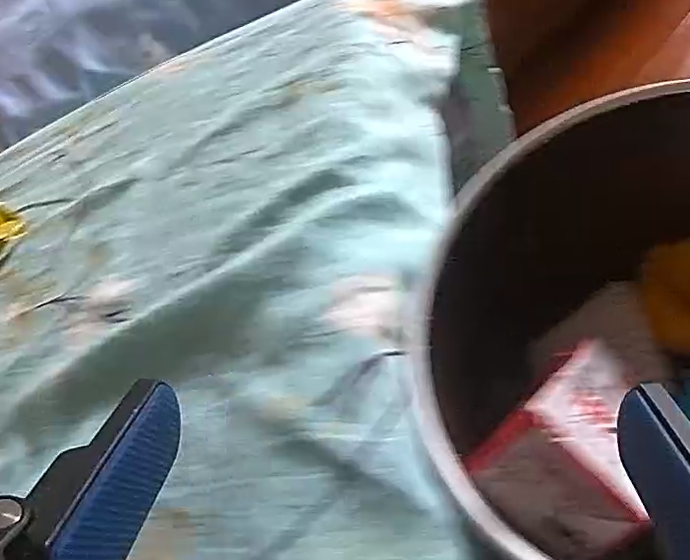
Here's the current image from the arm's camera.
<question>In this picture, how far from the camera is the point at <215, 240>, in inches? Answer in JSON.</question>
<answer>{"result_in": 9.9}</answer>
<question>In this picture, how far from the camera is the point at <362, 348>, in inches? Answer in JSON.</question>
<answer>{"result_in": 7.2}</answer>
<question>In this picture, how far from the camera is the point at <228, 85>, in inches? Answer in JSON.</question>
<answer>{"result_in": 13.6}</answer>
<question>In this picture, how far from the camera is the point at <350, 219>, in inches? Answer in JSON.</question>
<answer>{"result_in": 8.9}</answer>
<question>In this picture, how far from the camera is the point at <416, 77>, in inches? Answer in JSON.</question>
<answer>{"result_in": 12.5}</answer>
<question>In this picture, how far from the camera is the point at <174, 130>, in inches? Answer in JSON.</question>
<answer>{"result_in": 13.4}</answer>
